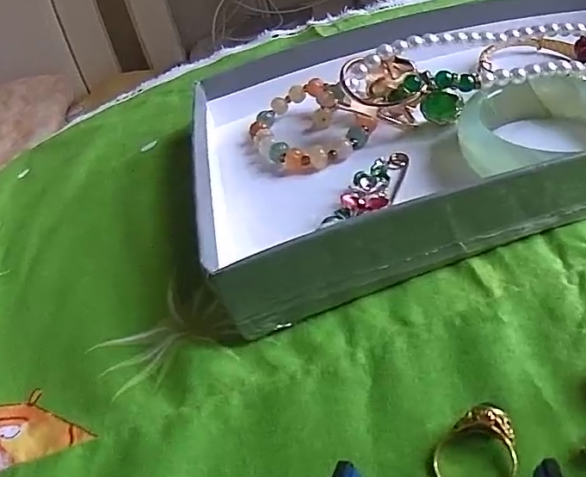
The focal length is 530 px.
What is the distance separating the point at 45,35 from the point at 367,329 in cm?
100.8

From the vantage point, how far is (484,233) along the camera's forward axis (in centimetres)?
16.4

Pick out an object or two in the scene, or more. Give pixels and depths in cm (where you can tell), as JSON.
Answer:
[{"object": "jade bangle", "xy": [549, 128]}, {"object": "grey jewelry box", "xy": [519, 210], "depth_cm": 15.9}, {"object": "gold ring", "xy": [476, 455]}]

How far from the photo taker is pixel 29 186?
352 mm

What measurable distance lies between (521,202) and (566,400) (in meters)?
0.066

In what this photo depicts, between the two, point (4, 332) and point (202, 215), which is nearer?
point (202, 215)

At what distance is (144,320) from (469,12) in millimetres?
243

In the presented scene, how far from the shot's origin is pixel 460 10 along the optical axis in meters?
0.285

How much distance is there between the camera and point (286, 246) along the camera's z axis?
15.2 cm

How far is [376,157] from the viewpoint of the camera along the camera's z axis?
0.227m

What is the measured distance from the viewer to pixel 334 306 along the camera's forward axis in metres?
0.171

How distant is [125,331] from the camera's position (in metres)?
0.198

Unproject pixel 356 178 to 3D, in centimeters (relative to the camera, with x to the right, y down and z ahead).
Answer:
(2.4, -2.3, 20.7)

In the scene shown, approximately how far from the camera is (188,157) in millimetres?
280

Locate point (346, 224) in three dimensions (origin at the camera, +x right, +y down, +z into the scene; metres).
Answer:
(0.015, -0.004, 0.152)

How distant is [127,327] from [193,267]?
0.035 meters

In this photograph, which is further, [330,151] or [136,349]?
[330,151]

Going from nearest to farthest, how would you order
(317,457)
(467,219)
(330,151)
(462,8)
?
(317,457) → (467,219) → (330,151) → (462,8)
